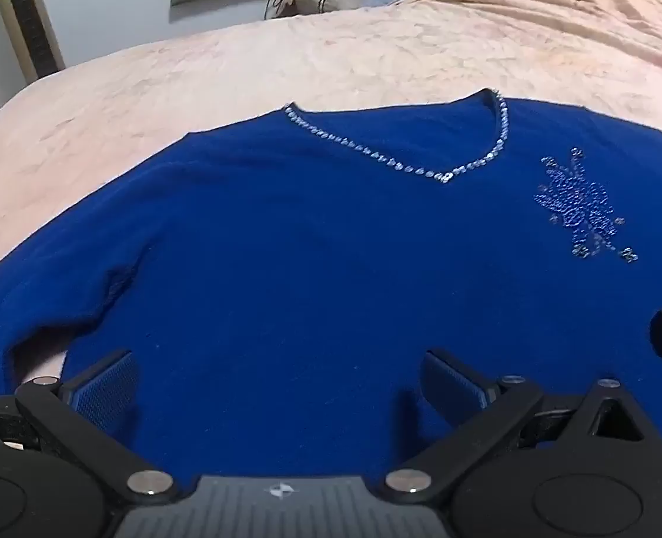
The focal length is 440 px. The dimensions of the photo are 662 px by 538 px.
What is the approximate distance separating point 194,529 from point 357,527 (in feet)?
0.073

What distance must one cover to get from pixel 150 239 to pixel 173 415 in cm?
9.5

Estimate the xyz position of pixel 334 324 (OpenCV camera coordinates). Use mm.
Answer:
(1, 21, 165)

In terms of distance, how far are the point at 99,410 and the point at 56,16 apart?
139.3 centimetres

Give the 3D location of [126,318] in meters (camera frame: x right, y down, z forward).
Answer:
(-0.085, 0.022, 0.170)

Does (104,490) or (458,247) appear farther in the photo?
(458,247)

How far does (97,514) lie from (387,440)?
3.97 inches

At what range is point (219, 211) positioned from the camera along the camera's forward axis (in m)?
0.215

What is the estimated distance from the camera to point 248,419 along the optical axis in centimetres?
14.1

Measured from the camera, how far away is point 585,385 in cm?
13.4

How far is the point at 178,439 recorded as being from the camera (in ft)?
0.446

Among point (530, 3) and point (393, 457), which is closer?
point (393, 457)

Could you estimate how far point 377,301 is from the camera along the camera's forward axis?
171 millimetres

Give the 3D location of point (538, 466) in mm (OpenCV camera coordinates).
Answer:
(36, 33, 63)

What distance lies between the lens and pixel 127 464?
0.064 m

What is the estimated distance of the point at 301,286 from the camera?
17.9cm

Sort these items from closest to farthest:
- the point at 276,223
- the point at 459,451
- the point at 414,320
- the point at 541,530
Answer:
1. the point at 541,530
2. the point at 459,451
3. the point at 414,320
4. the point at 276,223

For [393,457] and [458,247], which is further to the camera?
[458,247]

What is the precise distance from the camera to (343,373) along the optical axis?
15.1 centimetres

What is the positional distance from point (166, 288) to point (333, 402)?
89 mm

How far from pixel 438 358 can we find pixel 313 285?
2.70 inches

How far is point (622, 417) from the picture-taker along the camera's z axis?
80mm

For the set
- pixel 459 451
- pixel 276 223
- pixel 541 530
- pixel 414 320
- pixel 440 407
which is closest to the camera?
pixel 541 530
